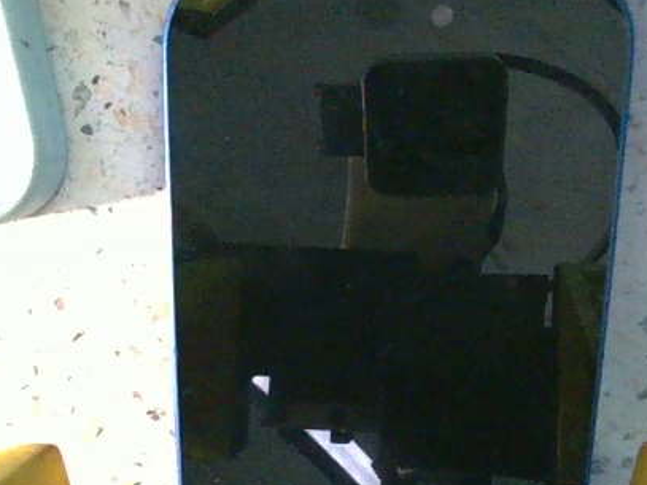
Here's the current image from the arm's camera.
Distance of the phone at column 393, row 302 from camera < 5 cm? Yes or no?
No

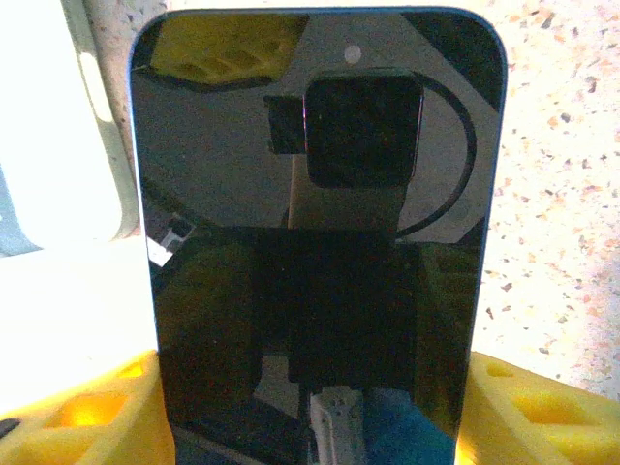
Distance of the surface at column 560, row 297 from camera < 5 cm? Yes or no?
No

